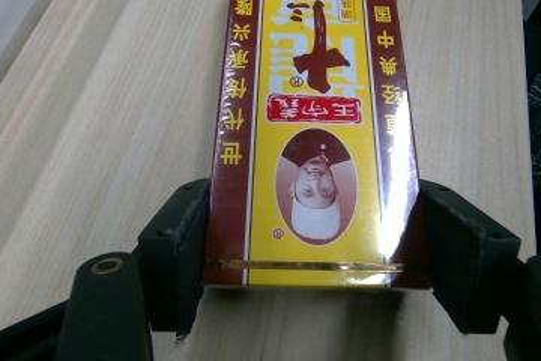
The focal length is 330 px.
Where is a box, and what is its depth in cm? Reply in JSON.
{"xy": [314, 224], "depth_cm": 7.5}
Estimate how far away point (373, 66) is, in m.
0.09
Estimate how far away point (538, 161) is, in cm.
19.3
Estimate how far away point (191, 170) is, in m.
0.12
